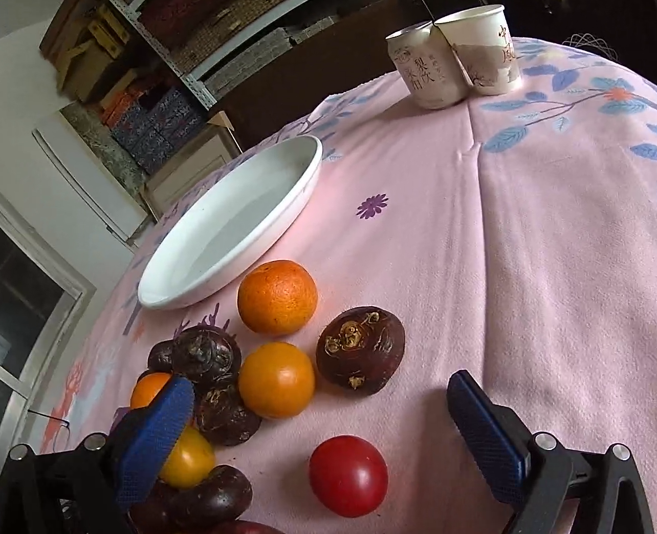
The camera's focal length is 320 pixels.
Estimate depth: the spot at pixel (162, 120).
approx. 1.248 m
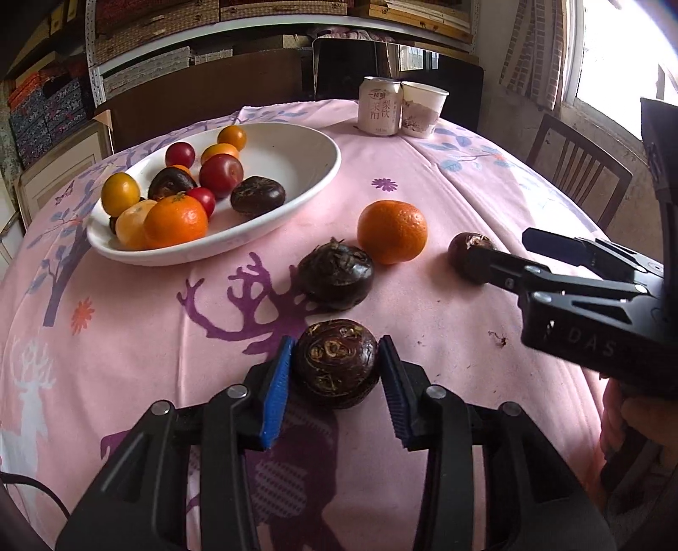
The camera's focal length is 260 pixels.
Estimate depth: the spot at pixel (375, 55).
approx. 1.763 m
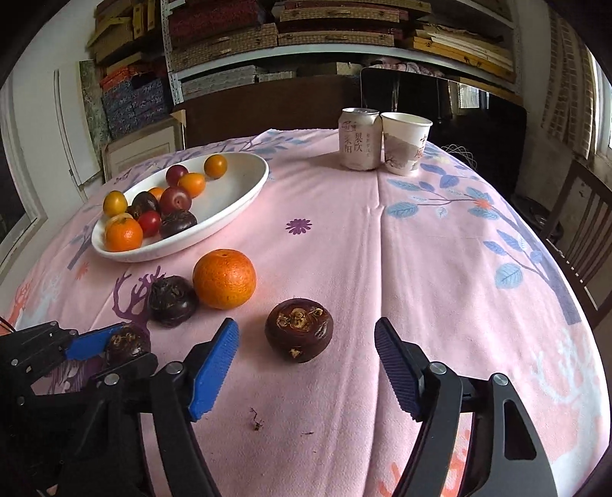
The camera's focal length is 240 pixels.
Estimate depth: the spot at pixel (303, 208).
approx. 0.258 m
